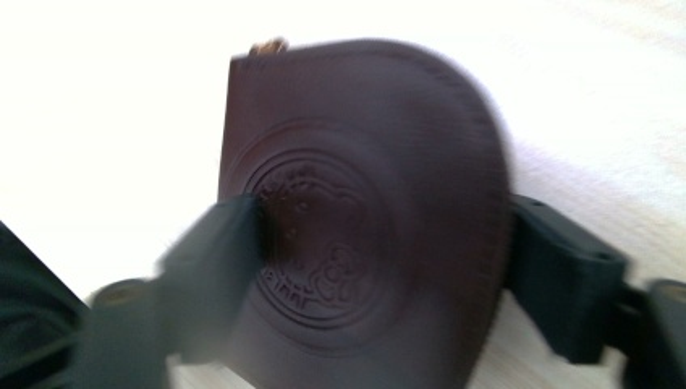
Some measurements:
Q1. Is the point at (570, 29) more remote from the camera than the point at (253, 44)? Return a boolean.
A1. false

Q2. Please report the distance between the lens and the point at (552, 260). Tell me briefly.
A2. I'd estimate 6.9 centimeters.

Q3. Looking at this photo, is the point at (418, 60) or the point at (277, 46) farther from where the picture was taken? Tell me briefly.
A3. The point at (277, 46) is further.

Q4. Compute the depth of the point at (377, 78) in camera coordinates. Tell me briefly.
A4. It's 8.2 centimeters away.

